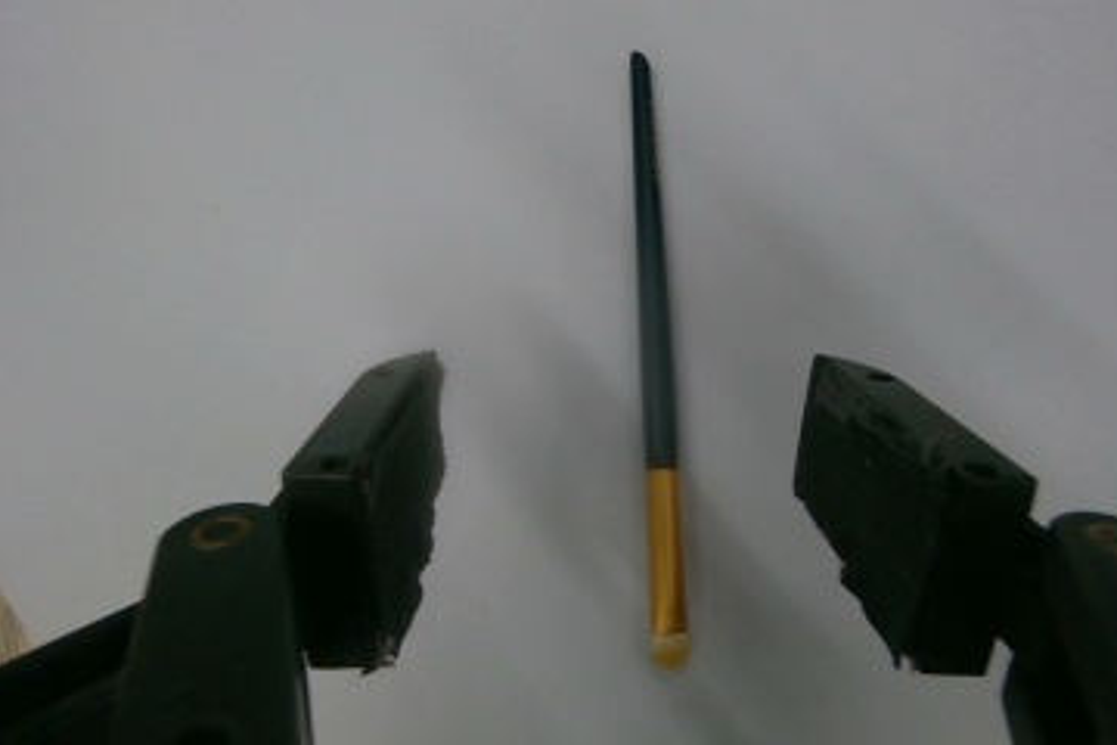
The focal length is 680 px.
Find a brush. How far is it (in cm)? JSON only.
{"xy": [656, 358], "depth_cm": 16.3}
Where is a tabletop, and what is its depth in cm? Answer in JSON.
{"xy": [209, 187], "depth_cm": 18.3}
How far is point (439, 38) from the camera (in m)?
0.186
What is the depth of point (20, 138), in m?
0.190
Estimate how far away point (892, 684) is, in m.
0.148
